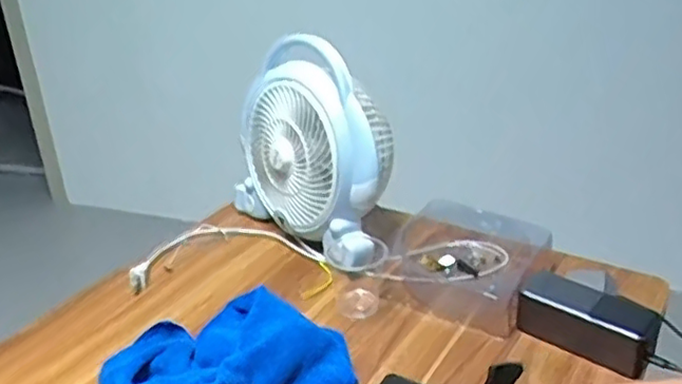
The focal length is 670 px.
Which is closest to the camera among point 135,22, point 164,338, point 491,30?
point 164,338

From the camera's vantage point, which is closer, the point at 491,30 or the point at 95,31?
the point at 491,30

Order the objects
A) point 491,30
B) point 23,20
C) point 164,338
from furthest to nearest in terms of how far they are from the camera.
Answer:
point 23,20 → point 491,30 → point 164,338

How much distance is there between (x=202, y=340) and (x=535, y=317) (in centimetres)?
34.3

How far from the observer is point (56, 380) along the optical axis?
671 mm

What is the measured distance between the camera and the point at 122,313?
0.77 meters

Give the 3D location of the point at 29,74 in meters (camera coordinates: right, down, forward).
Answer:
(-1.249, -0.471, 2.663)

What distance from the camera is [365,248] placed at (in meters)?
0.79

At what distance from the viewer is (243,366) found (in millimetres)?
588

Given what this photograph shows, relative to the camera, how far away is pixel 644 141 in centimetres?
61.1

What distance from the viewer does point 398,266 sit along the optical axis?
778 mm

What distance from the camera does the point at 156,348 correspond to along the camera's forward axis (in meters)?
0.65

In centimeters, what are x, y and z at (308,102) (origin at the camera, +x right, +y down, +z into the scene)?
(-4.0, -11.1, 82.7)

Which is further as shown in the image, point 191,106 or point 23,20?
point 23,20

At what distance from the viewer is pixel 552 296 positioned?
26.45 inches

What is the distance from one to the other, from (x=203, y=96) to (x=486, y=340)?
57.04 inches

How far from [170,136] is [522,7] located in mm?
1682

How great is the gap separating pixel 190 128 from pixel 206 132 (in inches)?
2.09

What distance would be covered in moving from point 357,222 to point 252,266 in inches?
6.28

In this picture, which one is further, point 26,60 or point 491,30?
point 26,60

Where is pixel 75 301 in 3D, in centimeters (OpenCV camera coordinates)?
(-31.8, 13.1, 79.7)

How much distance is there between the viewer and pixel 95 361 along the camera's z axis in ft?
2.28

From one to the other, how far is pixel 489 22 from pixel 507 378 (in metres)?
0.58
